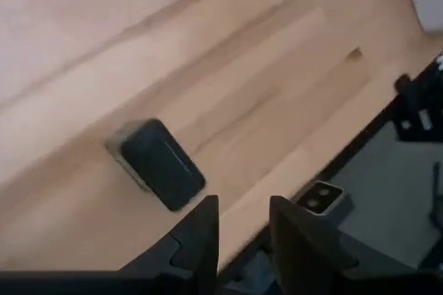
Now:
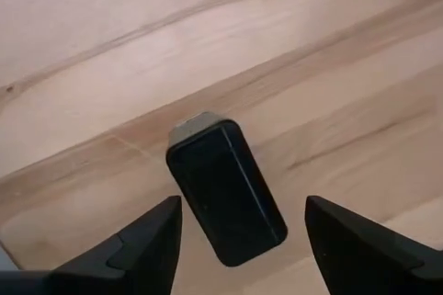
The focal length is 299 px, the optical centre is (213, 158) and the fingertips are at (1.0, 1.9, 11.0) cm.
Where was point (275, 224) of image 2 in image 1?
[198, 179]
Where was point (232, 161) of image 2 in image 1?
[164, 145]
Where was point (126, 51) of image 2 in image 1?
[55, 85]
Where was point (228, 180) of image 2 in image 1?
[164, 157]
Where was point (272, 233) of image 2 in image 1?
[198, 185]
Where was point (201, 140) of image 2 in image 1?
[140, 134]
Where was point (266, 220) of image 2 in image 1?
[193, 178]
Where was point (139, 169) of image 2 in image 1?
[86, 176]
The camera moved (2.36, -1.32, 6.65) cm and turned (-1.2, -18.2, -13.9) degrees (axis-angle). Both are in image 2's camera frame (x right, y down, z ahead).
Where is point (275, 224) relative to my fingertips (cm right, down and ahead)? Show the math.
Same point in image 1: (198, 179)
Lens distortion: small
Without the rotation = (198, 179) rotated by (1.2, 18.2, 13.9) degrees = (290, 181)
Parallax in y = 181 - 224 = -43 px
Pixels from centre = 181 - 158 = 23 px
Depth = (focal length * move down - pixels from centre * move ahead) / parallax = (299 * (-1.32) - 23 * 6.65) / (-43) = (-394.68 - 152.95) / (-43) = -547.63 / (-43) = 12.7 cm
Right of the camera = (x - centre x) * depth / focal length = (275 - 213) * 12.7 / 299 = 2.6 cm
Down from the camera = (y - centre y) * depth / focal length = (224 - 158) * 12.7 / 299 = 2.8 cm
Offset = (right, down, depth) - fingertips = (2.6, 2.8, 12.7) - (1.0, 1.9, 11.0) = (1.6, 0.9, 1.7) cm
Between the fingers? maybe
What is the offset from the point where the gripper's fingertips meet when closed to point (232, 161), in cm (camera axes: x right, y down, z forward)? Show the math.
Same point in image 1: (164, 145)
Lens distortion: small
Without the rotation = (164, 145) rotated by (1.2, 18.2, 13.9) degrees = (264, 139)
Parallax in x = 264 - 232 = 32 px
Pixels from centre = 264 - 213 = 51 px
Depth = (focal length * move right - pixels from centre * move ahead) / parallax = (299 * 2.36 - 51 * 6.65) / 32 = (705.64 - 339.15) / 32 = 366.49 / 32 = 11.5 cm
Right of the camera = (x - centre x) * depth / focal length = (232 - 213) * 11.5 / 299 = 0.7 cm
Down from the camera = (y - centre y) * depth / focal length = (161 - 158) * 11.5 / 299 = 0.1 cm
Offset = (right, down, depth) - fingertips = (0.7, 0.1, 11.5) - (1.0, 1.9, 11.0) = (-0.3, -1.8, 0.5) cm
Between the fingers? maybe
